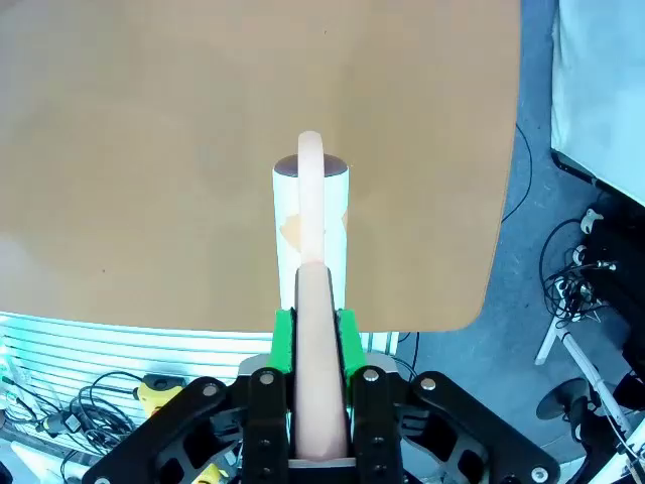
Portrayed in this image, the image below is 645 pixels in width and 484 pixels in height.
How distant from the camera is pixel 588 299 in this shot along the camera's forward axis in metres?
1.329

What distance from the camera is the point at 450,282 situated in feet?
1.372

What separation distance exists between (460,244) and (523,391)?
1.767 meters

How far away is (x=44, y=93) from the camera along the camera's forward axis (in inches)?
11.87

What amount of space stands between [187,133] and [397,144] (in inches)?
8.25

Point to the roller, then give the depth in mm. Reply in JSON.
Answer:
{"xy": [309, 206], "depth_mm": 190}

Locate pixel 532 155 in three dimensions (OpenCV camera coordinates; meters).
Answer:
(0.766, -0.337, 1.150)

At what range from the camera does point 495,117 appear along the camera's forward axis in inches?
12.84

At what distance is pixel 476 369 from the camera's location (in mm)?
1566

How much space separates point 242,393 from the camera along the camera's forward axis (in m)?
0.115

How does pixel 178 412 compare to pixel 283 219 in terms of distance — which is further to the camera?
pixel 283 219

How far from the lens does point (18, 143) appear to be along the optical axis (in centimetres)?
32.4

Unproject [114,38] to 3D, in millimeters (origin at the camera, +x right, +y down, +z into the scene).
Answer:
(-214, -214, 285)

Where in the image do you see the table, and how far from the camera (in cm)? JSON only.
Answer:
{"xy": [150, 130], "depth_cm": 33.3}

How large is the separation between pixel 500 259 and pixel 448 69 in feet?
3.917

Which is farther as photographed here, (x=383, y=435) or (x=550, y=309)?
(x=550, y=309)

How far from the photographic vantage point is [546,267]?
1343 millimetres

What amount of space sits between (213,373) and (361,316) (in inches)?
12.49

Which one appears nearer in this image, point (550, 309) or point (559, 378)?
point (550, 309)
